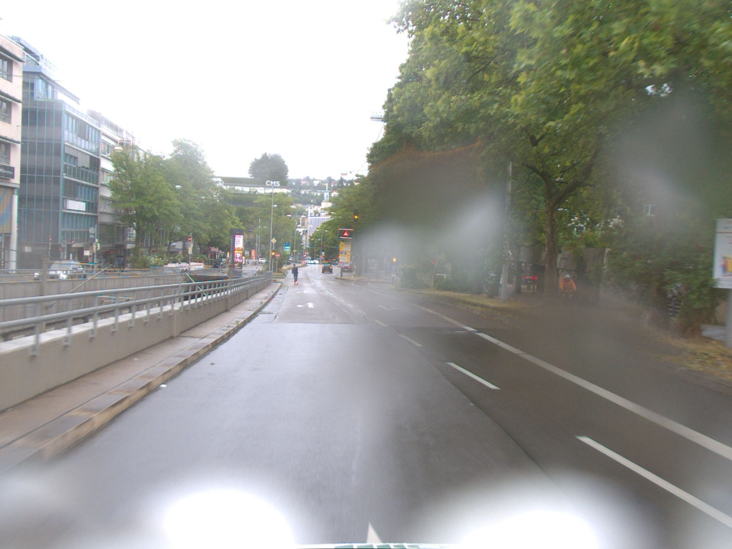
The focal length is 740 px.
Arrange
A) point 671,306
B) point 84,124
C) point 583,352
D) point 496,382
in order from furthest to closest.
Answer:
point 84,124 > point 671,306 > point 583,352 > point 496,382

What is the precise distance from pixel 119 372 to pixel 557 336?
41.0 feet

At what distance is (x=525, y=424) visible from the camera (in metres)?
7.67

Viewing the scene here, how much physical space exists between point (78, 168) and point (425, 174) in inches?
2098

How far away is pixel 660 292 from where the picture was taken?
16.5m

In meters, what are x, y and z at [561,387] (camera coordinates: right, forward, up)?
(2.75, 10.49, -1.52)

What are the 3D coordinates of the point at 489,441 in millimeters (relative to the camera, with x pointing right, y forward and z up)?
(1149, 6886, -1476)

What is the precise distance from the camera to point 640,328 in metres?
18.1

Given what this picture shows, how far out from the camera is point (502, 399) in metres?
9.14

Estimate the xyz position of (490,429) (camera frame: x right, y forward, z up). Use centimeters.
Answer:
(124, 740, -148)

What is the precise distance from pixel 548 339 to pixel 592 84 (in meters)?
8.16

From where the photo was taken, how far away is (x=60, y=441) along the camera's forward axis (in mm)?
6062

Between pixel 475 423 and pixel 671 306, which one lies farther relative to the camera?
pixel 671 306

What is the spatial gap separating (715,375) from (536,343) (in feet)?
20.5

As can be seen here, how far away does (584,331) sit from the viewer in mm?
19013

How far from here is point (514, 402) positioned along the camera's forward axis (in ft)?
29.2

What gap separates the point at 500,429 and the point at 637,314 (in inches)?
495

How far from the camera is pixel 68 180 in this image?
72.0m

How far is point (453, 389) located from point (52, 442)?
5.60 metres

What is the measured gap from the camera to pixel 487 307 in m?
33.1

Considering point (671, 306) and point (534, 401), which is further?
point (671, 306)

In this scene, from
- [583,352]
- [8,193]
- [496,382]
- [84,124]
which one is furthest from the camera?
[84,124]

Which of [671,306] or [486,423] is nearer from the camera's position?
[486,423]
